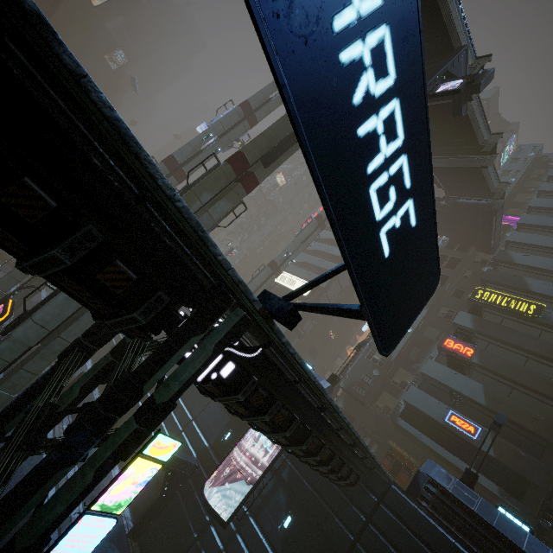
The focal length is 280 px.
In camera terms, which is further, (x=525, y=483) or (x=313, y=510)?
(x=525, y=483)

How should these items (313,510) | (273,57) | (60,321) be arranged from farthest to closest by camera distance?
(313,510)
(60,321)
(273,57)

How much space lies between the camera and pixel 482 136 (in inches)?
853

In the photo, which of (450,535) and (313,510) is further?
(313,510)

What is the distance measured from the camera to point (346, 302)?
145 ft

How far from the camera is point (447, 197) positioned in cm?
3091

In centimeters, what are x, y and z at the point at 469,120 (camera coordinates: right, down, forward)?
(1369, -1105, 1959)

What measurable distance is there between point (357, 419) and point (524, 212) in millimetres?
33300

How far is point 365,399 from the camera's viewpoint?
26500mm

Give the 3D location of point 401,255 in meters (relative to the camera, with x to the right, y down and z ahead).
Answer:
(1.87, -0.32, 4.14)

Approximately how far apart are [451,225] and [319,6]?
36328mm

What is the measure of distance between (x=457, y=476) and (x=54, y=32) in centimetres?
3031

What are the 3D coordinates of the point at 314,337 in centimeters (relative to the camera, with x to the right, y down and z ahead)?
(580, 919, 4172)

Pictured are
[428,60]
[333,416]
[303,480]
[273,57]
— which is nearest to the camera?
[273,57]

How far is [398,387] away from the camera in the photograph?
27375 mm

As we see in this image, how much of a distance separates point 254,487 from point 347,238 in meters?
16.7

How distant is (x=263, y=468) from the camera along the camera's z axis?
628 inches

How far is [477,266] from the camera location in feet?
107

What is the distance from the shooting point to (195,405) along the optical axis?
824 inches

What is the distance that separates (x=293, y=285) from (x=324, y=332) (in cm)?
896

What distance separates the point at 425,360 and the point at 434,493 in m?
17.4

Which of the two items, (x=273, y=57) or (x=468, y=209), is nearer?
(x=273, y=57)

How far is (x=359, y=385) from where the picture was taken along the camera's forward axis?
89.7 ft
